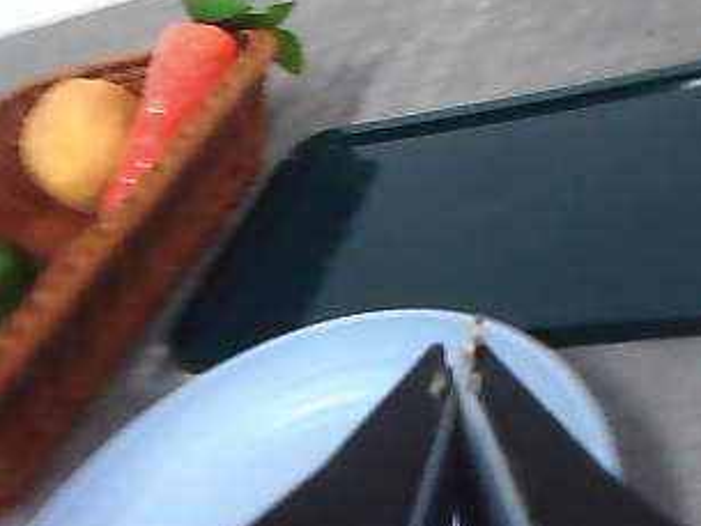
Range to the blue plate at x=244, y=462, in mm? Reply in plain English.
The blue plate at x=244, y=462 lies at roughly 370 millimeters from the camera.

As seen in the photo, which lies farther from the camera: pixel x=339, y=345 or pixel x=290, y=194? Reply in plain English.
Depth comparison of pixel x=339, y=345 and pixel x=290, y=194: the farther is pixel x=290, y=194.

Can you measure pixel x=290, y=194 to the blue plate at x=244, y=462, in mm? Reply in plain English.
Measured point to point, pixel x=290, y=194 and the blue plate at x=244, y=462 are 172 millimeters apart.

